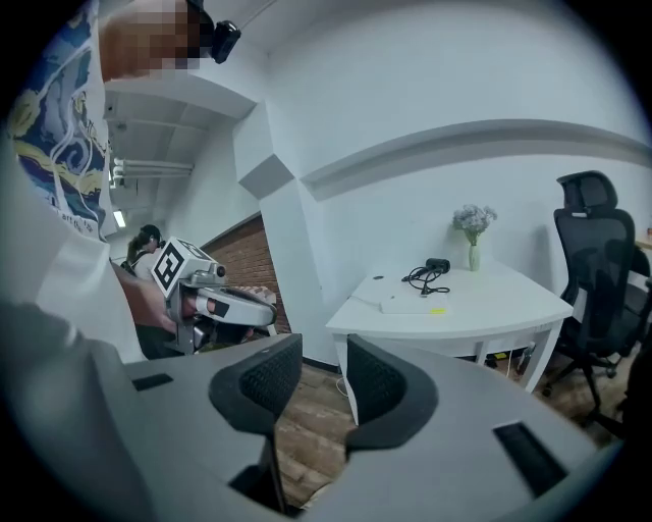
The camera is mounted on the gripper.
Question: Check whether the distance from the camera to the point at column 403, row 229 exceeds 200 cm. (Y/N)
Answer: N

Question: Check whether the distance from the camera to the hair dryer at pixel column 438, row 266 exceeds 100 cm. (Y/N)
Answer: N

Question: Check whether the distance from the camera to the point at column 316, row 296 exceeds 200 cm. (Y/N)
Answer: N

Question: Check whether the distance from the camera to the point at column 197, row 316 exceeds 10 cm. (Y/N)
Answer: Y

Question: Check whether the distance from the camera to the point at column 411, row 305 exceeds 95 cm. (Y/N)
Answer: N

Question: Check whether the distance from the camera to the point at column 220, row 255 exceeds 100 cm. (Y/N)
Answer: Y

